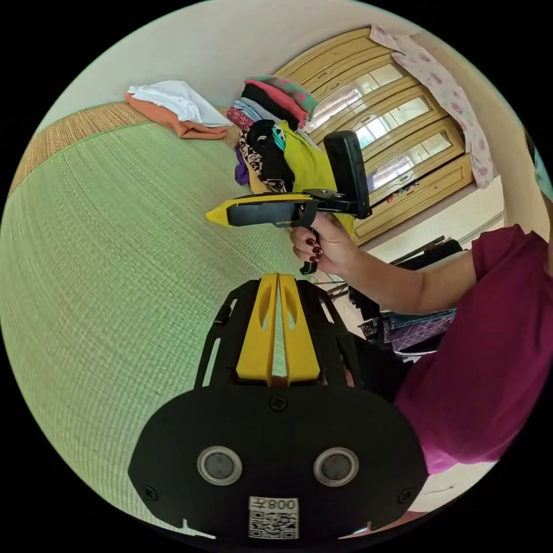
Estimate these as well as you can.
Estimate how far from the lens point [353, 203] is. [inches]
Somewhere near 7.0 in.
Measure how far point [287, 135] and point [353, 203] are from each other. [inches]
They're about 21.0 in apart.
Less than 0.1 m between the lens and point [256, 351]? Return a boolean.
True
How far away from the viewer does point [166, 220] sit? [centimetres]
It's roughly 25.2 cm from the lens.
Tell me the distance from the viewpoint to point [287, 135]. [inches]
Approximately 18.1 in.
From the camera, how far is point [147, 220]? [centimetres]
Point [147, 220] sits about 22.4 cm away.
